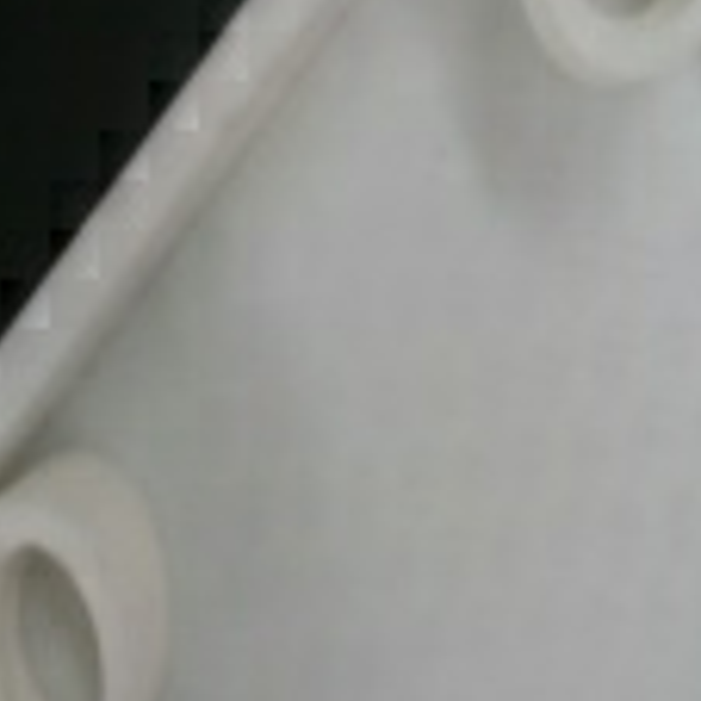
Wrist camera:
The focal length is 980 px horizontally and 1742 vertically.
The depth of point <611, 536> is 17.0 centimetres.
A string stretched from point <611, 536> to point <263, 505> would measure 6.1 centimetres.
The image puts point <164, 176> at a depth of 15.4 centimetres.
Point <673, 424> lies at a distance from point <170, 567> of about 9.0 centimetres.
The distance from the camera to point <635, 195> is 16.6 centimetres.
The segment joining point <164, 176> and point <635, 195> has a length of 7.8 centimetres.
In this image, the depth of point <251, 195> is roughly 17.2 centimetres.
